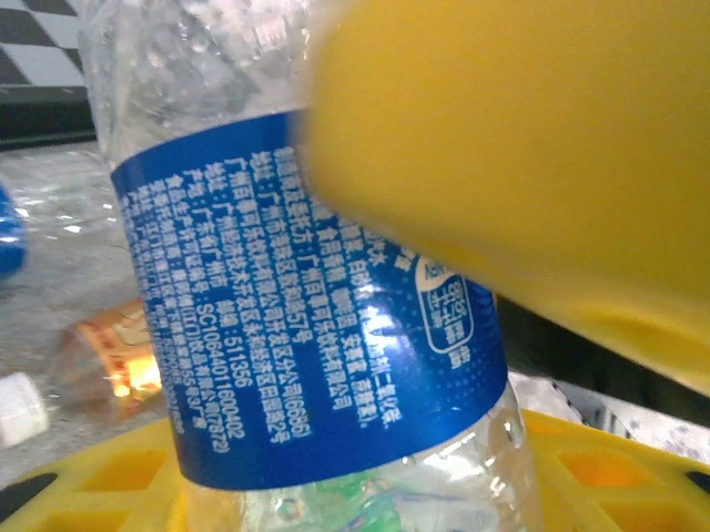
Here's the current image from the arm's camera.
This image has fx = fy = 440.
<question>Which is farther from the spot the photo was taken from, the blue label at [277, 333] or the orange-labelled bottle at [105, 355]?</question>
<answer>The orange-labelled bottle, I'd say.</answer>
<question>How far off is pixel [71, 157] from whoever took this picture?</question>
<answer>Its depth is about 26.0 cm.</answer>
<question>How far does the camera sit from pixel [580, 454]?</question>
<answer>That's 6.9 cm.</answer>
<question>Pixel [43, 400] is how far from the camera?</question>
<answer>That's 19.6 cm.</answer>
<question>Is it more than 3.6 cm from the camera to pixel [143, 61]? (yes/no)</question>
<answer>yes</answer>
